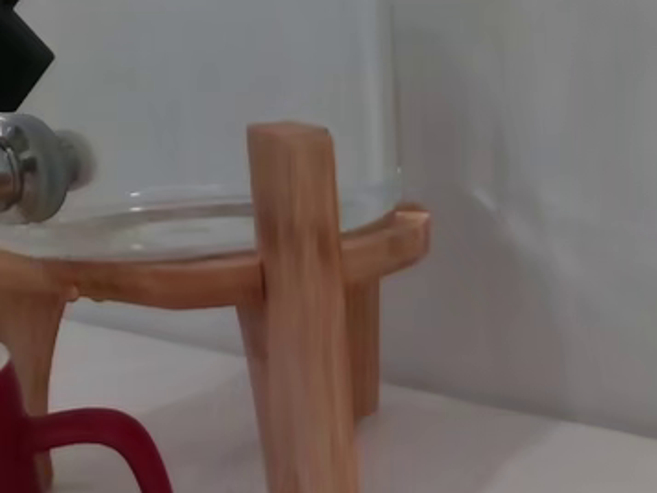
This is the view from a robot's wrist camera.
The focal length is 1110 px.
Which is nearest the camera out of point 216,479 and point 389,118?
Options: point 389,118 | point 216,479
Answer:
point 389,118
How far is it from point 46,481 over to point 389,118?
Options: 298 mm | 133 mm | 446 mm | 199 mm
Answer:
199 mm
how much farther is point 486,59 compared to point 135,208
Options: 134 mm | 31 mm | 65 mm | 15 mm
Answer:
134 mm
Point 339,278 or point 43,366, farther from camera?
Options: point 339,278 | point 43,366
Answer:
point 43,366
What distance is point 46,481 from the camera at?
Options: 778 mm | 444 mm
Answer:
444 mm
